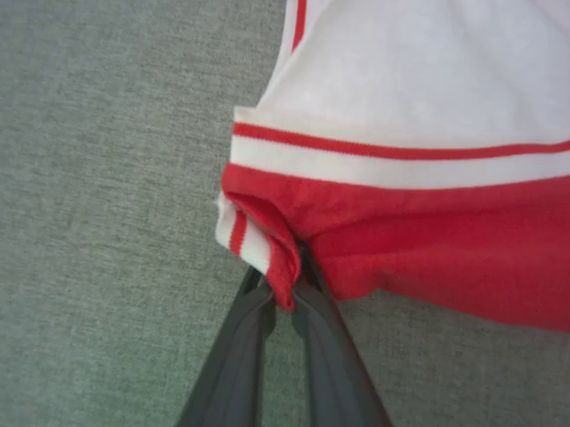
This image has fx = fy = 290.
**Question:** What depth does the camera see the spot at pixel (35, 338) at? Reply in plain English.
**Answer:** Depth: 4 inches.

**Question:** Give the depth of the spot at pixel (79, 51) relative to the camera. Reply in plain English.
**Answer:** It's about 5 inches away.

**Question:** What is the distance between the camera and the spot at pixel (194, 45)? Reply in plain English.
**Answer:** Its depth is about 5 inches.

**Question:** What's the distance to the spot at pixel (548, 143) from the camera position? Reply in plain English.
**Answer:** The camera is 4 inches from the spot at pixel (548, 143).

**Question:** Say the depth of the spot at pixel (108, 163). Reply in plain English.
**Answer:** It's about 4 inches away.

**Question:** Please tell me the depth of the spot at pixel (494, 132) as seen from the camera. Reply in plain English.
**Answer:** The spot at pixel (494, 132) sits about 4 inches away.

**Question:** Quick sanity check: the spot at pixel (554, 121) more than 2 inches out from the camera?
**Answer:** yes

